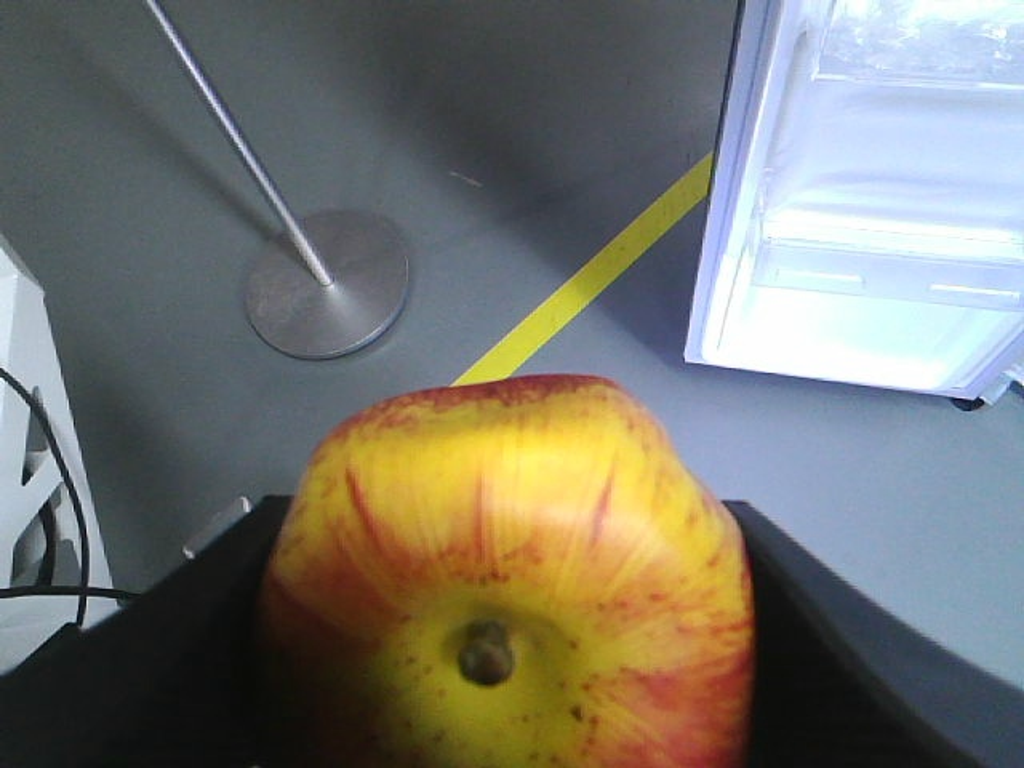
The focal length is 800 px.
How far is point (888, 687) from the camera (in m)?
0.073
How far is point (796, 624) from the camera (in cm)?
8.8
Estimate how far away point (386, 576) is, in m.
0.088
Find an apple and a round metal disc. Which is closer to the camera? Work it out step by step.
Apple: pixel (506, 584), depth ≈ 8.9 cm
Round metal disc: pixel (311, 320), depth ≈ 126.2 cm
Comparison: 8.9 < 126.2
Closer to the camera: apple
